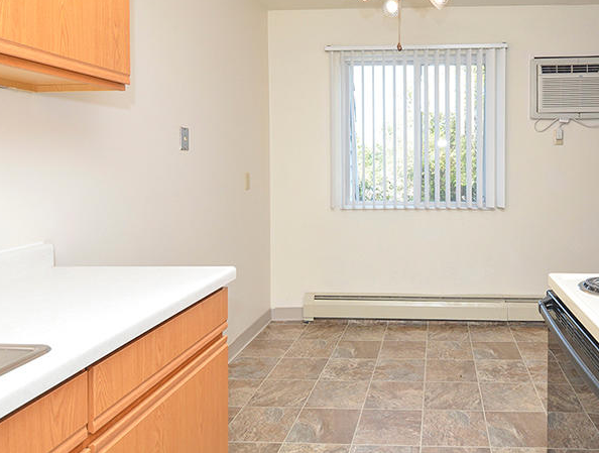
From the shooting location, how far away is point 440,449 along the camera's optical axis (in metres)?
2.30

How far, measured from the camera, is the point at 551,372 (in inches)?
57.8

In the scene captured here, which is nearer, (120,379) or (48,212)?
(120,379)

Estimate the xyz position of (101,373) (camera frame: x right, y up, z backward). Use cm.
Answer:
(-41, -31, -117)

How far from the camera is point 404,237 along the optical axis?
169 inches

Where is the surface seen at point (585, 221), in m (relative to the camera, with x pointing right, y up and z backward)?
(2.41, 0.04, -3.95)

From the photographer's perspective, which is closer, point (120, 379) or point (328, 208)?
point (120, 379)

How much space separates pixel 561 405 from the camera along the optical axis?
136 centimetres

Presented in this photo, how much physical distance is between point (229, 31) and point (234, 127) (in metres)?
0.67

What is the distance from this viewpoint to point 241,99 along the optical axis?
380 centimetres

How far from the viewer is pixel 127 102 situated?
2486mm

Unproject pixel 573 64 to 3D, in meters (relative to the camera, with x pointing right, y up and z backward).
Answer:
(2.26, 1.34, -3.81)

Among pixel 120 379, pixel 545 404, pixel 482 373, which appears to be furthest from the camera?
pixel 482 373

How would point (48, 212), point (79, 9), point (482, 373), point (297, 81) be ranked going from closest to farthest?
point (79, 9) < point (48, 212) < point (482, 373) < point (297, 81)

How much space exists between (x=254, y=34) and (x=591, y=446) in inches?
146

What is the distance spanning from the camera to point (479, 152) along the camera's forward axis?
405cm

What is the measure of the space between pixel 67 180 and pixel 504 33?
11.4 feet

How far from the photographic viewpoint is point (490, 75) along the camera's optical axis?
3953mm

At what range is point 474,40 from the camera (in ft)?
13.1

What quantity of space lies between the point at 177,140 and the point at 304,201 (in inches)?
67.2

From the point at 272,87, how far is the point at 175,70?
164 cm

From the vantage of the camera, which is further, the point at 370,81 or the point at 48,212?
the point at 370,81

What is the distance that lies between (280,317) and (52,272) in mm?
2776
